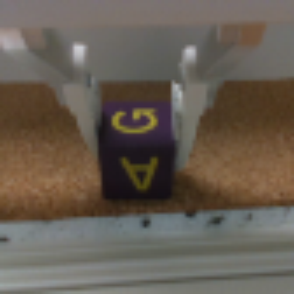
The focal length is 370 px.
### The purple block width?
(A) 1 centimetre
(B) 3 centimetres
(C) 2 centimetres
B

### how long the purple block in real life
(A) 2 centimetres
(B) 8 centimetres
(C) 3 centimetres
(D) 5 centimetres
D

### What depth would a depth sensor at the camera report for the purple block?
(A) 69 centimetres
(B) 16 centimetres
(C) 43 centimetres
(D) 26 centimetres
B

